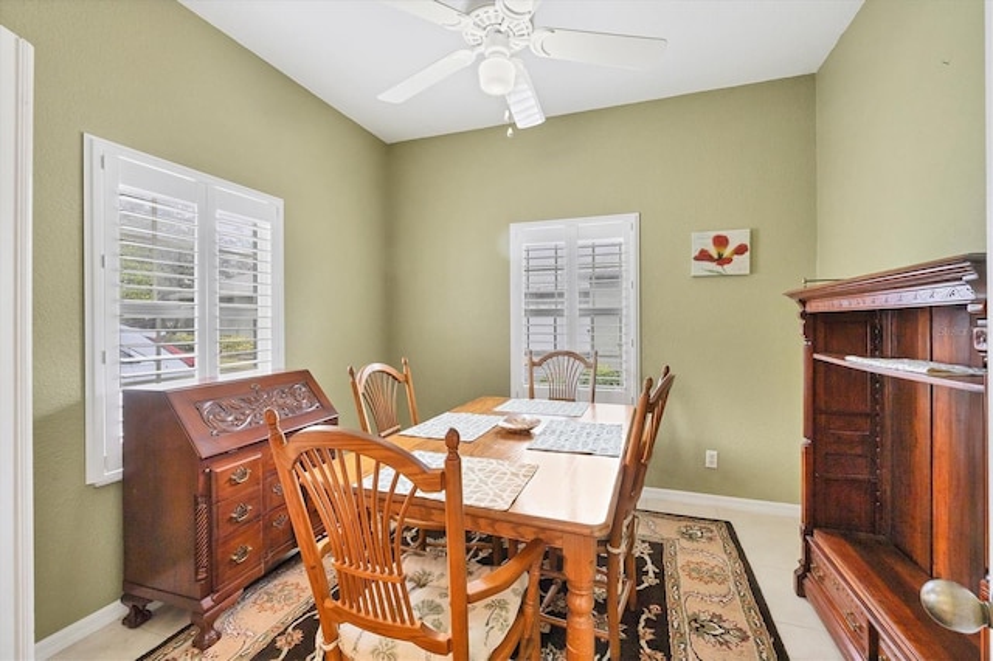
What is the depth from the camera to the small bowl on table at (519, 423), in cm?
201.0
